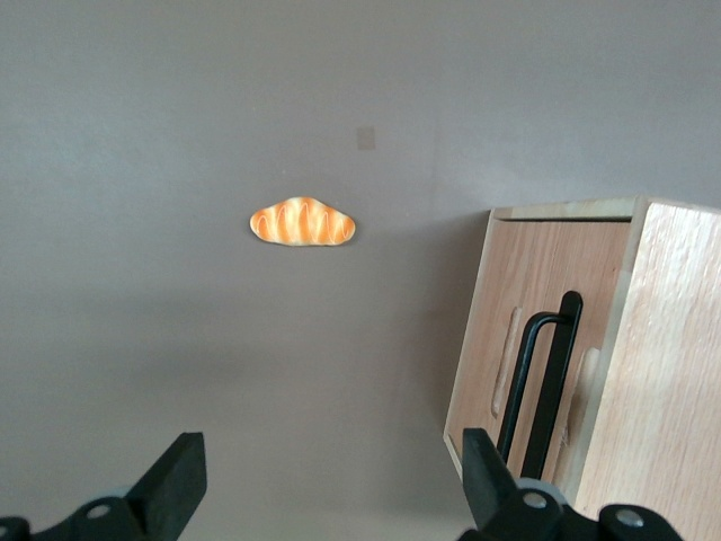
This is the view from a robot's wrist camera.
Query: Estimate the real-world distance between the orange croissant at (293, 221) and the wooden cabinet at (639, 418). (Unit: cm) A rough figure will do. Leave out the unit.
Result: 42
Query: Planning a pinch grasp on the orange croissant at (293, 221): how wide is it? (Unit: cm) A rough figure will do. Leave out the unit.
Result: 6
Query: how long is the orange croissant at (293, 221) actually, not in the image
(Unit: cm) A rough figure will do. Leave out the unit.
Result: 13
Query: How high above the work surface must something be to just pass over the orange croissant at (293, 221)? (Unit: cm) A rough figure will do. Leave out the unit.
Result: 4
